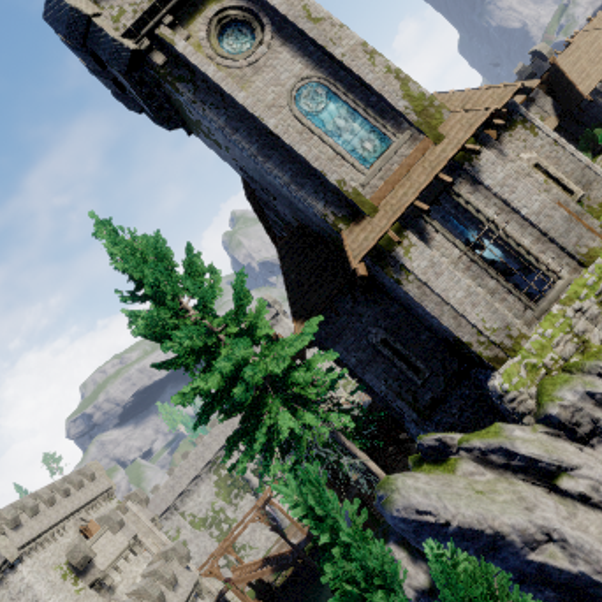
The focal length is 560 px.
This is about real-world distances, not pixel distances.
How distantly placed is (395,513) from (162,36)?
56.4 feet

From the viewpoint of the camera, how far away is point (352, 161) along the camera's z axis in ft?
61.6

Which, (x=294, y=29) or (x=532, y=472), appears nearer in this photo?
(x=532, y=472)

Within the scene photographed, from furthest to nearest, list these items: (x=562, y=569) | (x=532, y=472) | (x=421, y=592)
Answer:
1. (x=421, y=592)
2. (x=532, y=472)
3. (x=562, y=569)

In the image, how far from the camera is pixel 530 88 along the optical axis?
2102cm

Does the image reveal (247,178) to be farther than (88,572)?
No

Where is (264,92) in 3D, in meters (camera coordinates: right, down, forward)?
(-1.24, -7.37, 19.12)

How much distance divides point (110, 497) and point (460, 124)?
2304 inches

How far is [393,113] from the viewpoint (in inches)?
742

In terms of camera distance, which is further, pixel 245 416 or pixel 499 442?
pixel 245 416

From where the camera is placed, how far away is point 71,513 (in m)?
54.9

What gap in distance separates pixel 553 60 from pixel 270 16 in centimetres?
2879

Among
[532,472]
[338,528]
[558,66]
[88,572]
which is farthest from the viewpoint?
[88,572]

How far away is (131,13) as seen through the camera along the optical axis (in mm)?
19009

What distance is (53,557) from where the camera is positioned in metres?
48.9

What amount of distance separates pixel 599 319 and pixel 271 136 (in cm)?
1219

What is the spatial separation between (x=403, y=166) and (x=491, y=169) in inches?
114

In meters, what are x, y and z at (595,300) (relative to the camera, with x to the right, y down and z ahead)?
(9.27, -0.12, 17.60)

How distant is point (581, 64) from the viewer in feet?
122

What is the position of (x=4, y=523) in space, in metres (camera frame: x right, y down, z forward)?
(-23.55, 17.39, 46.85)

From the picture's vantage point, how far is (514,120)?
70.9 ft

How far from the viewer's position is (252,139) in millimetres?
19213

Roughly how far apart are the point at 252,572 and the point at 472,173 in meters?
45.8
